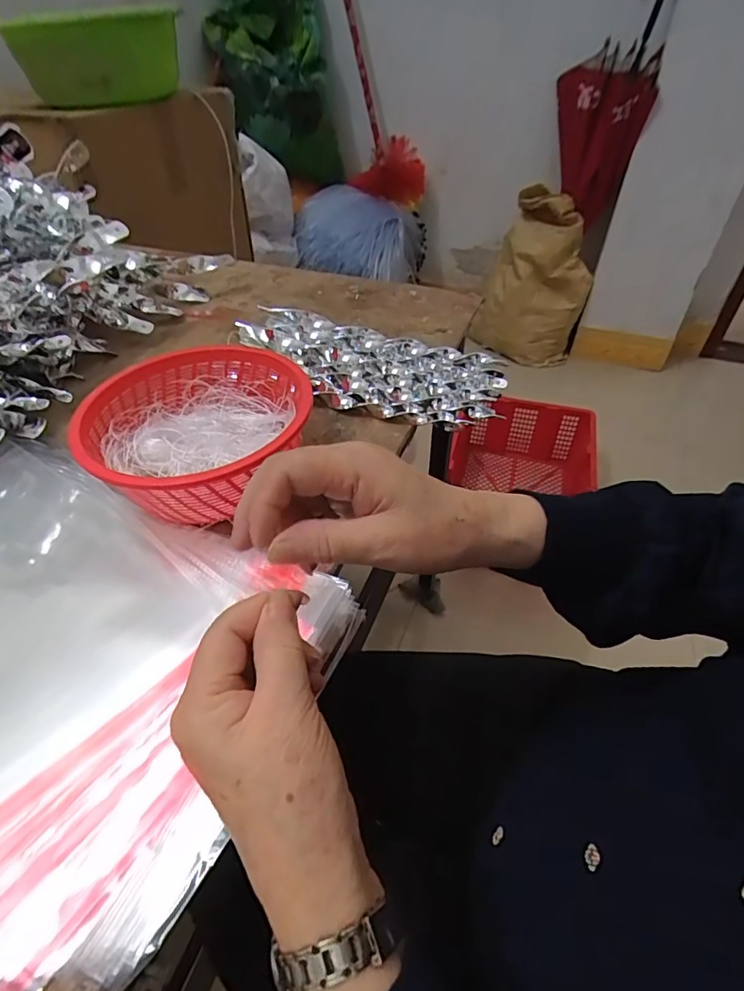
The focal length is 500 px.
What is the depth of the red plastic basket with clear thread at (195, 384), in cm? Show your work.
Edges: (67, 435), (301, 435)
Physical size ≈ 19.6 cm
Size in the image = 301 - 67 = 234 px
Distance from the camera = focal length · physical size / size in the image = 500 · 19.6 / 234 = 41.9 cm
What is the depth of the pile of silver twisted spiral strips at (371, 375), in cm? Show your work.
Edges: (234, 322), (506, 387)
Physical size ≈ 29.6 cm
Size in the image = √((506 - 234)² + (387 - 322)²) = 280 px
Distance from the camera = focal length · physical size / size in the image = 500 · 29.6 / 280 = 52.9 cm
